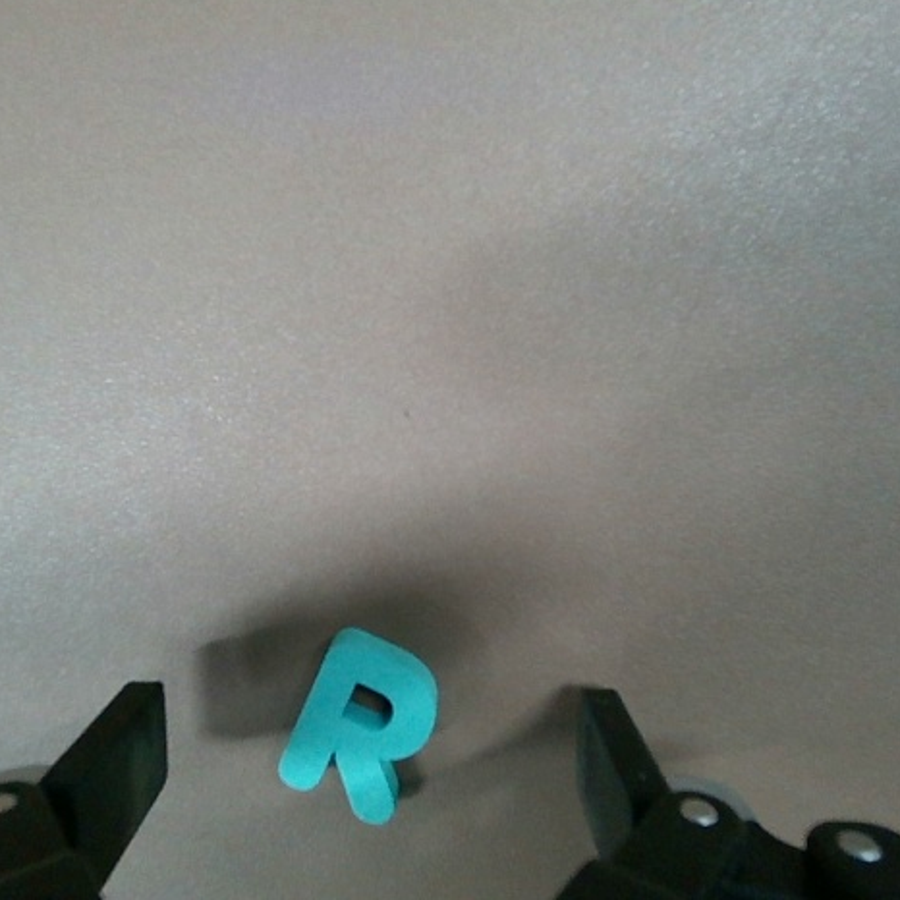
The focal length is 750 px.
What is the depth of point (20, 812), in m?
0.108
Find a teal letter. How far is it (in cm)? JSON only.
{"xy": [338, 727], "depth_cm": 14.7}
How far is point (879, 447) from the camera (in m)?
0.138
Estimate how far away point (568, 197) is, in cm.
13.8
